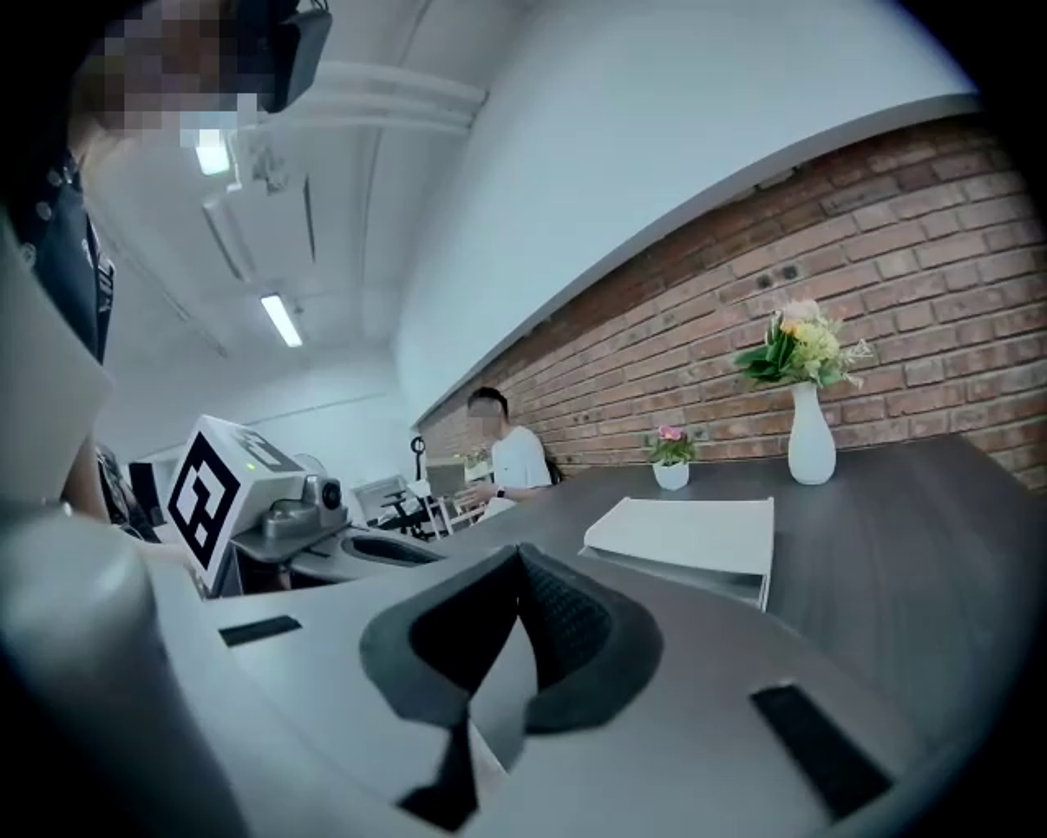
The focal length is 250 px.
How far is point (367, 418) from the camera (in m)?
3.411
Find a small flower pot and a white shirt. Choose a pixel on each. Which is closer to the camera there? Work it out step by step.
Small flower pot: at (674, 475), depth ≈ 56.3 cm
White shirt: at (517, 459), depth ≈ 115.3 cm
Depths: 56.3 < 115.3
Closer to the camera: small flower pot
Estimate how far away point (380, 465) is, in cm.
337.5
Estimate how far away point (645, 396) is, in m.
0.790
